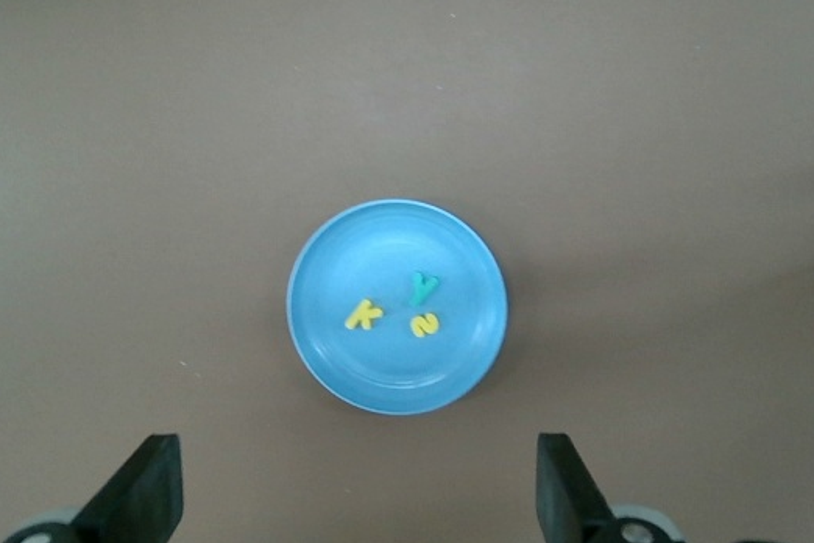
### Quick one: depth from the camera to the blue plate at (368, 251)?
approx. 559 millimeters

